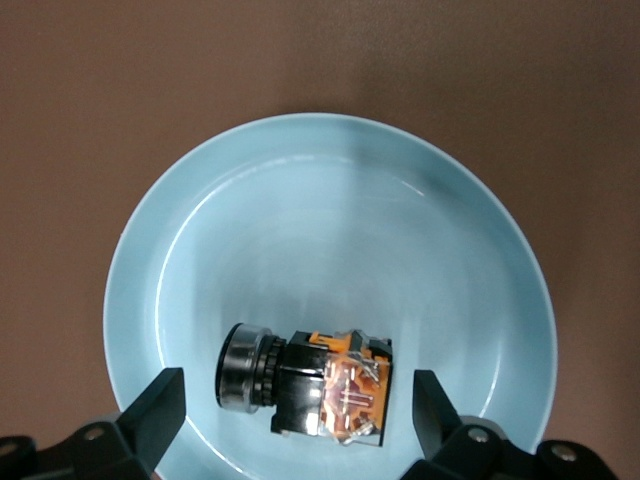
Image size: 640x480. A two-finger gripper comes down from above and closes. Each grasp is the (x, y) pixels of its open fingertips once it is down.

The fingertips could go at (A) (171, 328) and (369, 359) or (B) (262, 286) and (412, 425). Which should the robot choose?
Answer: B

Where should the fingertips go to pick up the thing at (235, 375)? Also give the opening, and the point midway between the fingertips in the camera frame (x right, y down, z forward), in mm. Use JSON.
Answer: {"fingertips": [[308, 437], [317, 302]], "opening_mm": 59, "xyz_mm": [-4, 53, 163]}

